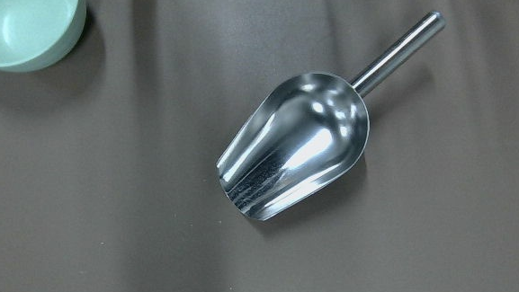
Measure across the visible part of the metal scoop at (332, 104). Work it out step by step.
Actual size ≈ 7.9 cm
Edges: (302, 74), (367, 139)
Apparent size = √((367 − 302)² + (139 − 74)²) = 92 px
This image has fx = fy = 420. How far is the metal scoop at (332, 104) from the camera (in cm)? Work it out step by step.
Distance = focal length × actual size / apparent size = 420 × 7.9 / 92 = 36.1 cm
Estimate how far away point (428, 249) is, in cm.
37.9
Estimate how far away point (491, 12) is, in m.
0.401
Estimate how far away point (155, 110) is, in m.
0.408
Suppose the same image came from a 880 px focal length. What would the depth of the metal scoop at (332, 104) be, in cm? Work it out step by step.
Distance = focal length × actual size / apparent size = 880 × 7.9 / 92 = 75.6 cm
